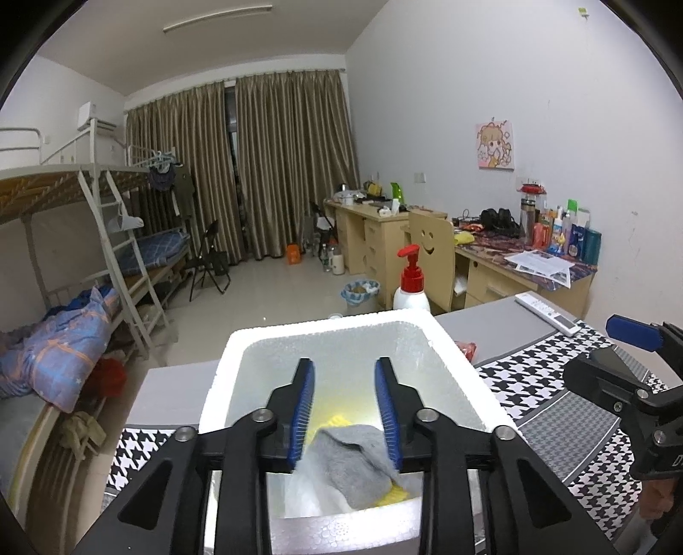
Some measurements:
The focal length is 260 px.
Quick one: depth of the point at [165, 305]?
2.42 m, roughly.
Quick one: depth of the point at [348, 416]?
0.25 m, roughly.
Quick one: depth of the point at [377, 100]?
2.36 m, roughly.
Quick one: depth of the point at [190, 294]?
2.59 m, roughly.
